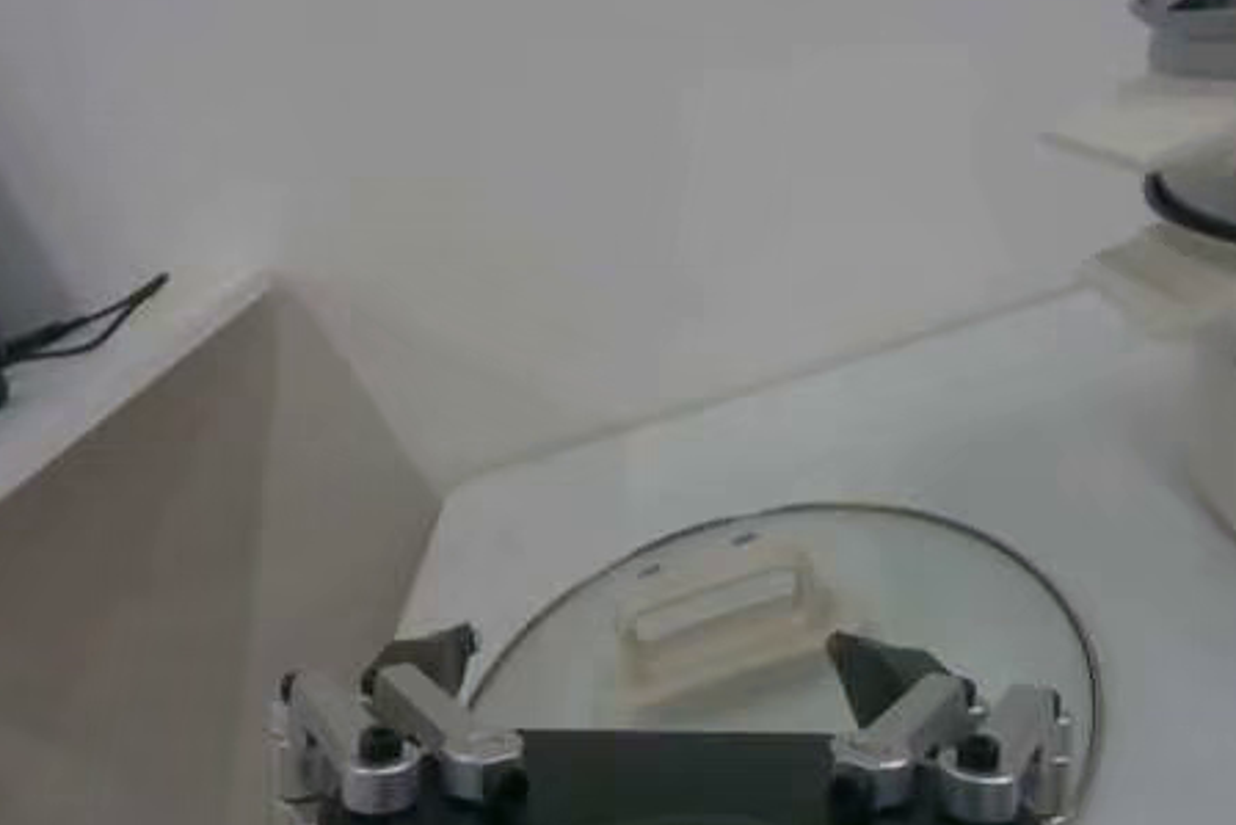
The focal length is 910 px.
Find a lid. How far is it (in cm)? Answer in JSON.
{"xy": [680, 647], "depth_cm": 37.5}
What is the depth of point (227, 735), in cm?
79.0
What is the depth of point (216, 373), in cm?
66.5
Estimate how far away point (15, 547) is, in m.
0.717
